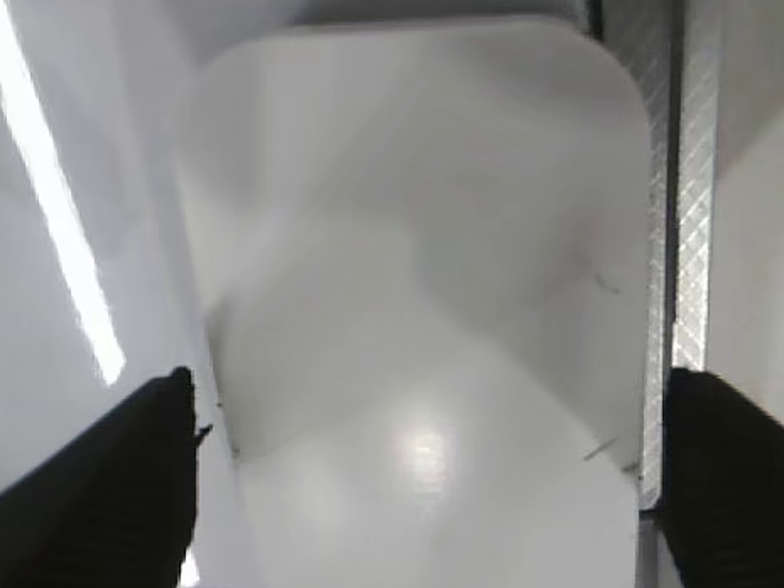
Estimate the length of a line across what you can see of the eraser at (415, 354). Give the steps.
True span ≈ 6.2 cm
Opposite edges: (213, 354), (637, 354)
Span in pixels = 637 - 213 = 424 px
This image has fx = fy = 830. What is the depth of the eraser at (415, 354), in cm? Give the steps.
Distance from the camera = focal length · true span / span in pixels = 830 · 6.2 / 424 = 12.1 cm
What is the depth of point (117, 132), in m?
0.15
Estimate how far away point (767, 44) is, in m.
0.14
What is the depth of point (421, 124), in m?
0.11
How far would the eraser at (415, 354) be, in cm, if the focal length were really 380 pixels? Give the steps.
Distance from the camera = focal length · true span / span in pixels = 380 · 6.2 / 424 = 5.6 cm
